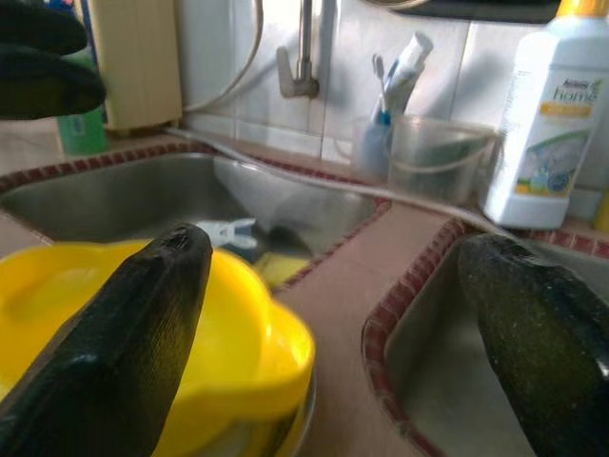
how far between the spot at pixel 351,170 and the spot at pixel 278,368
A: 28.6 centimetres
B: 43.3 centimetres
B
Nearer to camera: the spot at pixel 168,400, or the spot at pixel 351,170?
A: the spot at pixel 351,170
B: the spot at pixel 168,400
B
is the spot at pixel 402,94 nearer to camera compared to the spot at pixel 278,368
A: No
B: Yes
A
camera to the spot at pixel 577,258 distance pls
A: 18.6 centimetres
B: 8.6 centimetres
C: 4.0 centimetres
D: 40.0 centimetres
D
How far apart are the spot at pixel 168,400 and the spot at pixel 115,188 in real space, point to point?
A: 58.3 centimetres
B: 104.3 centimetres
A
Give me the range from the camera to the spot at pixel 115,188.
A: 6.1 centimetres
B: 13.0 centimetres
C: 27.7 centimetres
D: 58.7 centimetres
D
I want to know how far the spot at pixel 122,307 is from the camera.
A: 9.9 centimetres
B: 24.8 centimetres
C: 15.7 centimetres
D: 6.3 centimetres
D
